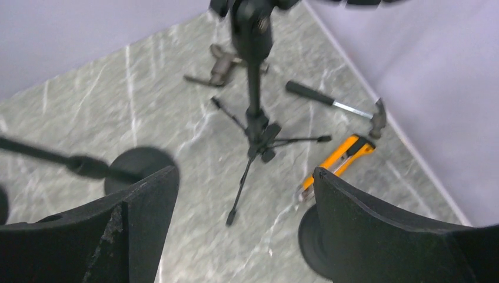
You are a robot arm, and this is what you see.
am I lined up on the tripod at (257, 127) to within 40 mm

no

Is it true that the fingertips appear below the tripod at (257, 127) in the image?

Yes.

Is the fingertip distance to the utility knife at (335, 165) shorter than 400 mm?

yes

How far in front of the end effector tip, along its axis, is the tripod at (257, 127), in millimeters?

Moving straight along its axis, the tool tip reaches the level of the tripod at (257, 127) after 89 mm.

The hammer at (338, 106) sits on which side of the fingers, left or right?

Relative to my fingers, the hammer at (338, 106) is on my right.

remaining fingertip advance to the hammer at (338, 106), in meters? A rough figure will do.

The remaining forward travel before the fingers are even with the hammer at (338, 106) is 0.22 m.

